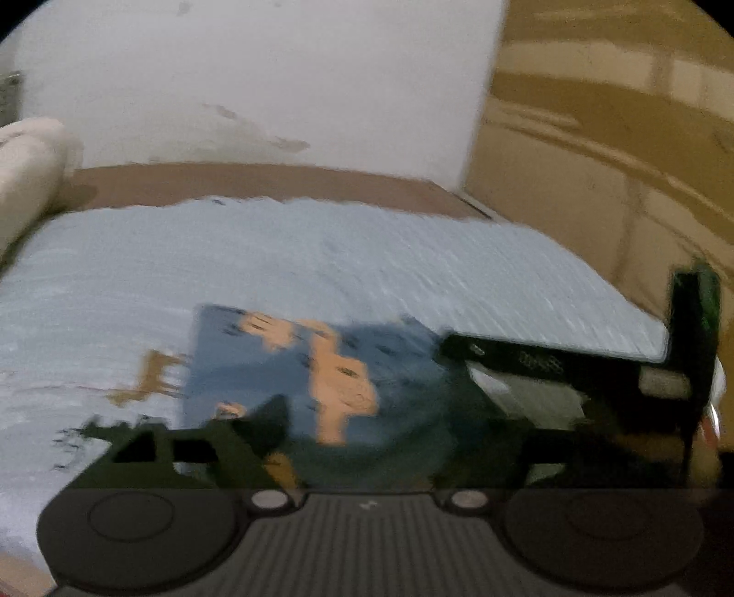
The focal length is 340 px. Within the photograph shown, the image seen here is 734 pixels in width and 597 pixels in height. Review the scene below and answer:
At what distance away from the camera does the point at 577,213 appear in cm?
90.2

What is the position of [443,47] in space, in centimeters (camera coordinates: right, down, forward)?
(32.0, -120.1, 113.8)

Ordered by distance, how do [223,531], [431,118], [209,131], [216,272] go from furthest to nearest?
[431,118]
[209,131]
[216,272]
[223,531]

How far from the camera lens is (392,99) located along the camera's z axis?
125.0 cm

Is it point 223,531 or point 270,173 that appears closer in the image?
point 223,531

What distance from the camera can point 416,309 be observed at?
40.7 centimetres

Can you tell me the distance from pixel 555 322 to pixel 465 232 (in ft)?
0.993

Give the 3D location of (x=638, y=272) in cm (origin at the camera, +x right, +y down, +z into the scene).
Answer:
(71.5, -12.6, 70.3)

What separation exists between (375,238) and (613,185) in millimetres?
768

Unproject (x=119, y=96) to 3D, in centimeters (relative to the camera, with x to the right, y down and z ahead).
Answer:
(-105.3, -93.1, 89.7)

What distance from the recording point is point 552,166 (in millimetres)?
981

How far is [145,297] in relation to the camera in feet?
1.070

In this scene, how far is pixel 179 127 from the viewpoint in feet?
3.567

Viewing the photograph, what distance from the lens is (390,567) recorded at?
4.5cm

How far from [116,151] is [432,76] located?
4.680ft

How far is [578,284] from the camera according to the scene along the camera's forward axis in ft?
1.953

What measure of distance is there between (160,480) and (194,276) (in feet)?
1.231

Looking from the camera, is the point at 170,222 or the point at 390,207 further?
the point at 390,207

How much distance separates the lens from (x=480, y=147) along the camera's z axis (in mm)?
1363

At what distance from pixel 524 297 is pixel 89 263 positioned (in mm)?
659

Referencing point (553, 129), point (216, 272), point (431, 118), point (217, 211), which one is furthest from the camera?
point (431, 118)

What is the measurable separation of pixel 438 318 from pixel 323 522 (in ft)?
1.169

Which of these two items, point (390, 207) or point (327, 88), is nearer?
point (390, 207)
